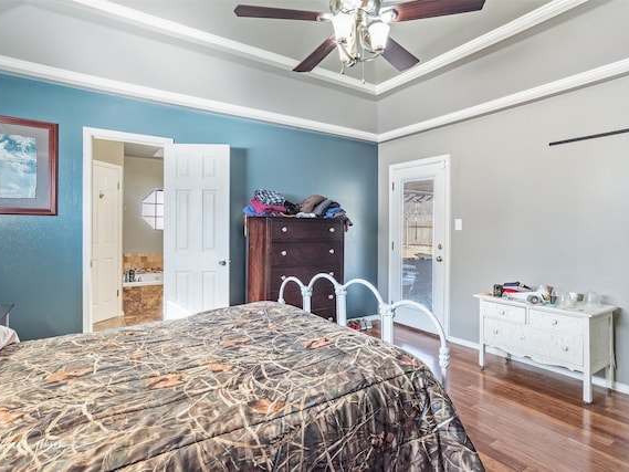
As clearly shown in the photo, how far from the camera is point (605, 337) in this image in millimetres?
2665

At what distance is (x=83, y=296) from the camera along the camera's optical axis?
3.13 metres

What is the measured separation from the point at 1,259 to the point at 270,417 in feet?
9.94

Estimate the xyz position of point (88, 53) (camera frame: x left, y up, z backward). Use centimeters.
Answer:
(177, 143, -277)

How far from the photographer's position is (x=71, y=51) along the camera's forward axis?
107 inches

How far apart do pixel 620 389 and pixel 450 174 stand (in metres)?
2.42

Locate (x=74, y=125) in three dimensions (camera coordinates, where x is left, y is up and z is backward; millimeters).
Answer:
(2062, 952, -3044)

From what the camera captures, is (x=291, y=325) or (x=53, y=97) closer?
(x=291, y=325)

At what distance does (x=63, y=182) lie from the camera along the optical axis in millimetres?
3016

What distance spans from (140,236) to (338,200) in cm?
364

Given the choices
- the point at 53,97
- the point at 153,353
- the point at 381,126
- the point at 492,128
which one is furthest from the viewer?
the point at 381,126

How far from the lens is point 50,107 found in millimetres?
2951

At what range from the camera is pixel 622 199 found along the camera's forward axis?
2.70 meters

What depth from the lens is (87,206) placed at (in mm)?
3115

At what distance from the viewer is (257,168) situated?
3.95 m

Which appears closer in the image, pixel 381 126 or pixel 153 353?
pixel 153 353

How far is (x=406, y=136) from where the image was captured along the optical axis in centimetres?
444

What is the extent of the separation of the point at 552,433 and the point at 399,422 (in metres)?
1.60

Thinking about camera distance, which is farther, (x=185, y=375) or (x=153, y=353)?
(x=153, y=353)

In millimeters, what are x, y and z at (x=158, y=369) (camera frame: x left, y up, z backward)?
(549, -472, -1242)

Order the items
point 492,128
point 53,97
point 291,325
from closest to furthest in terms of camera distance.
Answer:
point 291,325 < point 53,97 < point 492,128

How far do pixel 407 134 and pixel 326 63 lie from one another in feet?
4.63

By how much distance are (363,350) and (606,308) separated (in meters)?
2.43
